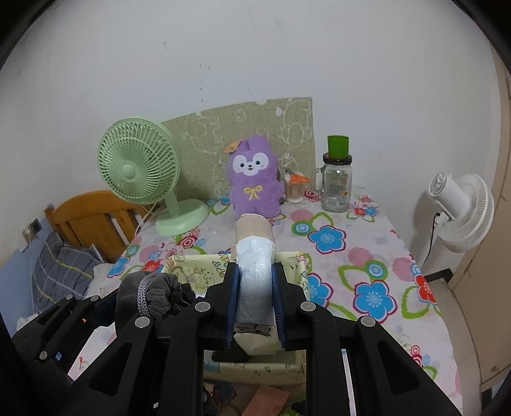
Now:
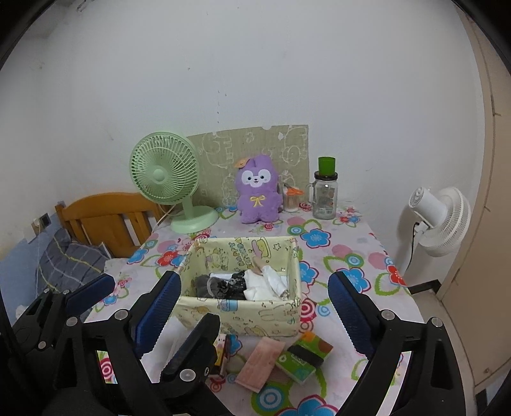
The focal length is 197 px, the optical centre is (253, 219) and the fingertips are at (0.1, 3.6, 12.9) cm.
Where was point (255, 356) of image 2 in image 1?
[252, 409]
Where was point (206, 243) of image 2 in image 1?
[184, 261]
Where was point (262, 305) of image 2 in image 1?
[256, 372]
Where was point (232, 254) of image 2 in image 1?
[218, 274]
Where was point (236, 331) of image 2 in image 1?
[226, 380]
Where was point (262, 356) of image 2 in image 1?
[260, 409]
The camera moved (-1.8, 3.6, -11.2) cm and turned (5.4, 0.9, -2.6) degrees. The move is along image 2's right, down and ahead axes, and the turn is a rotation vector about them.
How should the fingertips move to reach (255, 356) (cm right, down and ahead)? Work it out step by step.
Match in image 1: (252, 409)
Lens distortion: too large to triangulate
Depth: about 24.0 cm
Right of the camera: about 0.2 cm
Down from the camera: about 20.2 cm
From the fingertips = (right, down, depth) - fingertips = (0.2, 20.2, 24.0) - (0.1, 3.6, 12.9) = (0.1, 16.6, 11.1) cm
Is that point where the fingertips would close? no
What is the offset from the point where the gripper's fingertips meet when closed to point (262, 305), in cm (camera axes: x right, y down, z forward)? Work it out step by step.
Match in image 1: (256, 372)
Lens distortion: too large to triangulate
Depth: about 23.1 cm
Right of the camera: about 1.1 cm
Down from the camera: about 10.7 cm
From the fingertips = (right, down, depth) - fingertips = (1.1, 10.7, 23.1) - (0.1, 3.6, 12.9) = (1.0, 7.1, 10.2) cm
Is that point where the fingertips would close? no
